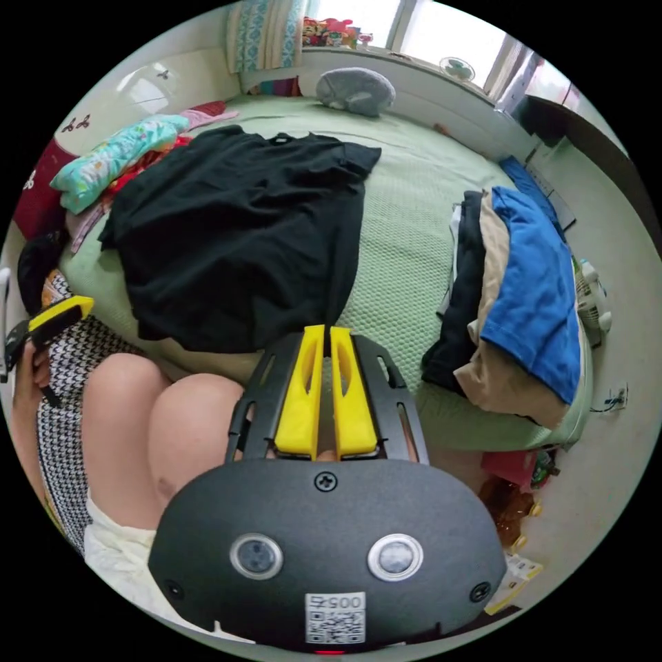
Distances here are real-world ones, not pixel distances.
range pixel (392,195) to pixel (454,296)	22 cm.
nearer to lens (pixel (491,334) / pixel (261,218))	Pixel (491,334).
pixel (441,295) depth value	23 cm.
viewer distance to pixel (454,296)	19 cm.
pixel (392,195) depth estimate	28 cm.
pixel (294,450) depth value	6 cm.
